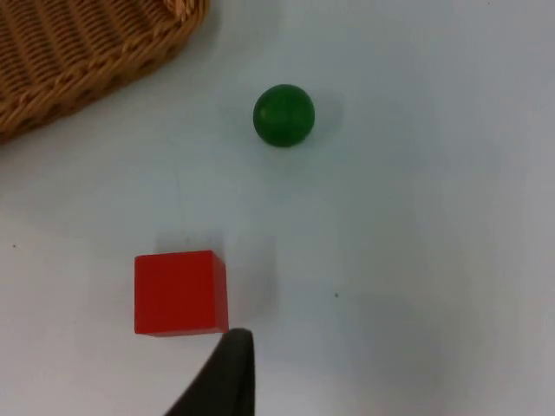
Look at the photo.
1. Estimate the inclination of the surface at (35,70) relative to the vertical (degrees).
89 deg
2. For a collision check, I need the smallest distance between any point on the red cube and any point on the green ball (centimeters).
9.0 centimetres
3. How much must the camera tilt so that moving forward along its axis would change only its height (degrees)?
18 deg
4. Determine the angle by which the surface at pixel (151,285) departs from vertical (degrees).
88 deg
